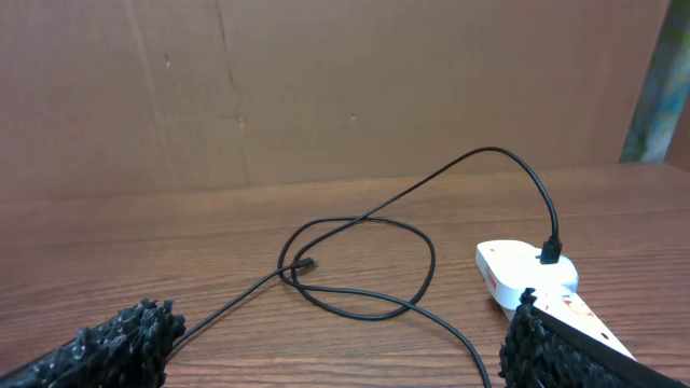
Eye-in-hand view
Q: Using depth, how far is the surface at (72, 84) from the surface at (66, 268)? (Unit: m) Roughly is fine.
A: 0.32 meters.
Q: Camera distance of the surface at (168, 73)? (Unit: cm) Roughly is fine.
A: 57 centimeters.
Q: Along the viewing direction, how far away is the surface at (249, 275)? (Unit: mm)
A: 406 millimeters.
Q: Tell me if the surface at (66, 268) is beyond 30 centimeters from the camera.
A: Yes.
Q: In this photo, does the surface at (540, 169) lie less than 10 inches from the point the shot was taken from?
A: No.
